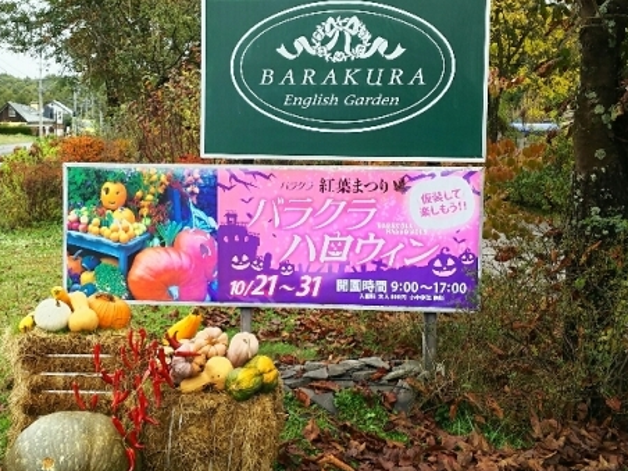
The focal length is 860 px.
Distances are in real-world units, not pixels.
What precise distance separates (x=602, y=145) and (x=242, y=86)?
7.62 feet

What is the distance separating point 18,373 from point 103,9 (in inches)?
580

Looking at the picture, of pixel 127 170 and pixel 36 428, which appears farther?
pixel 127 170

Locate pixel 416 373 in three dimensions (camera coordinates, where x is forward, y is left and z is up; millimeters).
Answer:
(5697, -669, -903)

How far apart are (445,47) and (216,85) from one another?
153 centimetres

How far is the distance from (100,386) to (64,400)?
0.67 feet

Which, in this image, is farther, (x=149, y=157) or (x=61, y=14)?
(x=61, y=14)

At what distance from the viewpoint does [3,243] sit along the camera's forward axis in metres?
11.9

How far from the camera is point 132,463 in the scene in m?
3.86

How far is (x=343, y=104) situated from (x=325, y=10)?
0.63 meters

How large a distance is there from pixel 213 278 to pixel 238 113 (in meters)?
1.12

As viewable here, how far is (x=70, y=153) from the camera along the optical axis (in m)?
14.9

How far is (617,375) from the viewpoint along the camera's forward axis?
5.08 meters

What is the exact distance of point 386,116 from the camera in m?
5.65

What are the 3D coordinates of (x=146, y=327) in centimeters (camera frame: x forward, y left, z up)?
(763, 149, -82)

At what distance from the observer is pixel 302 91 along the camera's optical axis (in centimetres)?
569

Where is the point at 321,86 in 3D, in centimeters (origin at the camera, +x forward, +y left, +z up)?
(567, -5, 98)

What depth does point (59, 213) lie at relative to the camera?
1431 centimetres

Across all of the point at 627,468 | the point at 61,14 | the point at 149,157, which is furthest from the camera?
the point at 61,14

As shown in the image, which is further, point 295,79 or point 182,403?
point 295,79

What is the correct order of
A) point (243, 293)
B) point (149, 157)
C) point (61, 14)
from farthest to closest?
point (61, 14) > point (149, 157) > point (243, 293)

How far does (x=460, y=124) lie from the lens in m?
5.63

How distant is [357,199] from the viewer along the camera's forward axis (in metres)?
5.52
